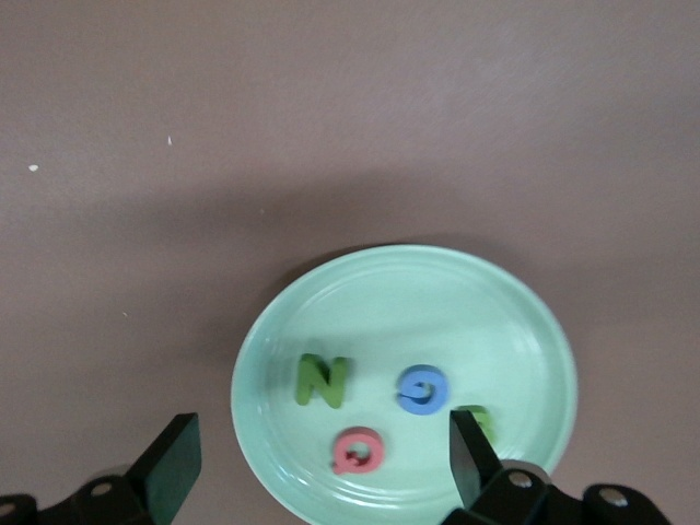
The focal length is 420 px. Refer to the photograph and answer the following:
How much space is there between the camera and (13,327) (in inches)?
10.45

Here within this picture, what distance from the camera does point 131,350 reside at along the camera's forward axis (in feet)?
0.877

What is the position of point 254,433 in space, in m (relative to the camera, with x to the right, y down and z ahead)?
(-0.060, 0.103, 0.257)

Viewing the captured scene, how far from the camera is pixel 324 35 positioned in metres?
0.218

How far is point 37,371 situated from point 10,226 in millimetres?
95

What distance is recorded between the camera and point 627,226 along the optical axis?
24.0 centimetres

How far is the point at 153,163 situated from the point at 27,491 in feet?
0.842

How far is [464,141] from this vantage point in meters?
0.230

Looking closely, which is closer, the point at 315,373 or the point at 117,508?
the point at 117,508

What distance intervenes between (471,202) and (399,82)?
3.00 inches

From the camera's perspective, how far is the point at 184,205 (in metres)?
0.243

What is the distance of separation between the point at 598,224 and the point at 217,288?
226mm

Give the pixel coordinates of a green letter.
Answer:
[478,420]

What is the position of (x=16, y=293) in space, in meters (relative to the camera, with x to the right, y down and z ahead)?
(-0.208, 0.018, 0.259)

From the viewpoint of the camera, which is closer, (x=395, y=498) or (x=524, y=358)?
(x=524, y=358)

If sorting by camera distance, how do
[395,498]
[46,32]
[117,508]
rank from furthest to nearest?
[395,498], [46,32], [117,508]

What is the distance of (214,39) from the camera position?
22.0cm

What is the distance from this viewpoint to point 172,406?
0.277 meters

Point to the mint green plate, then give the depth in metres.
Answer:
[504, 305], 0.243 metres
